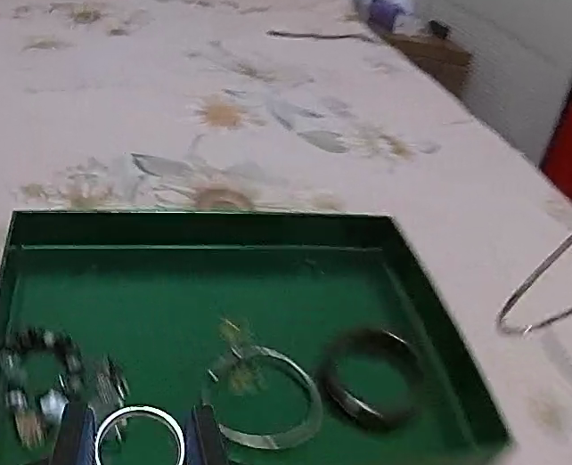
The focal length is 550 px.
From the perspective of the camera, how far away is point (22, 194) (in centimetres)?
41.6

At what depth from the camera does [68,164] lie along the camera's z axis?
1.535ft

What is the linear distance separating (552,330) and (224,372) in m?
0.294

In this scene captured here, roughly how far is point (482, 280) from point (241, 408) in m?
0.265

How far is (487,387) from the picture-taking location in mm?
323

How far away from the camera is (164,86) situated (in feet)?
2.144

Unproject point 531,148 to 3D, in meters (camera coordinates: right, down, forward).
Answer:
(0.729, -0.248, 1.481)

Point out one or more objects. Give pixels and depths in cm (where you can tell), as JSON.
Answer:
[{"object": "dark bangle", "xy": [376, 379]}, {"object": "silver bangle", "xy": [265, 394]}, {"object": "thin silver ring", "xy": [137, 452]}, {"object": "beaded bracelet", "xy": [42, 374]}, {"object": "green tray", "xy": [343, 286], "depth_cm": 41.9}]

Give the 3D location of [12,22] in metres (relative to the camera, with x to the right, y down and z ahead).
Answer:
(-0.436, -0.366, 0.793)

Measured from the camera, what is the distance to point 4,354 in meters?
0.286

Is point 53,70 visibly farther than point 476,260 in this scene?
Yes

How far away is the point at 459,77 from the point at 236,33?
100.3 centimetres

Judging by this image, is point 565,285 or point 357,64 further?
point 357,64

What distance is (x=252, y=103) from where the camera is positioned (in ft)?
2.163

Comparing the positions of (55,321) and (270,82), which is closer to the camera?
(55,321)

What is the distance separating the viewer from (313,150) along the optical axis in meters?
0.592

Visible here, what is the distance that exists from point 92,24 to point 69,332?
679 mm

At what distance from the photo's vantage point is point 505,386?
14.55 inches
